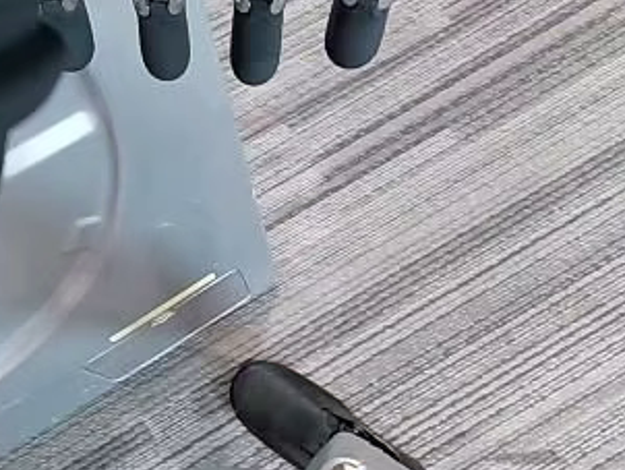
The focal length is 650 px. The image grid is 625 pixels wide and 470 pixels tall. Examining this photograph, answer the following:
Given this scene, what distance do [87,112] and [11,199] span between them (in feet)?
0.190

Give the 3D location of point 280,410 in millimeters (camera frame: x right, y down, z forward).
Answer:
(-28, 144, 542)

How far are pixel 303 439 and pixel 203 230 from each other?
0.215 metres

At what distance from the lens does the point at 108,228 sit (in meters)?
0.331

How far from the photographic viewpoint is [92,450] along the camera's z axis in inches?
21.86

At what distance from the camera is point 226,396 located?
0.570 metres

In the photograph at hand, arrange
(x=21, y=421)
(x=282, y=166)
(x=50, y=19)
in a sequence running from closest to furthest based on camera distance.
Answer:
(x=50, y=19) → (x=21, y=421) → (x=282, y=166)

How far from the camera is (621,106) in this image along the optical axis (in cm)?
65.1

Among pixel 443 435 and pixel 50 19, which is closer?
pixel 50 19

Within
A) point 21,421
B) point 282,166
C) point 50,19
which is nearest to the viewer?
point 50,19

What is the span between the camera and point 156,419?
0.563 meters

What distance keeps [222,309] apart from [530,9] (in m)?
0.422

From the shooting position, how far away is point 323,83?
2.161 ft

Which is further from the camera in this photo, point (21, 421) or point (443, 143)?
point (443, 143)

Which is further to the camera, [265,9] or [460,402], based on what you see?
[460,402]

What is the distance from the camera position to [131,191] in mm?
317

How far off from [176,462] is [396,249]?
27.0 cm

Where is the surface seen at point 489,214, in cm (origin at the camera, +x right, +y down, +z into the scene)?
(15.4, -1.9, 62.0)

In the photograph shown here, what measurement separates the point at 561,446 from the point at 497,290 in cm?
13.1

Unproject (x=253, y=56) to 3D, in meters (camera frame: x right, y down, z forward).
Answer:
(-0.016, -0.048, 0.176)

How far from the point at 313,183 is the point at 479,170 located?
0.149m

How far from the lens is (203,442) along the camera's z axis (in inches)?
21.95

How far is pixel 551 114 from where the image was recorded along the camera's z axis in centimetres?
64.8
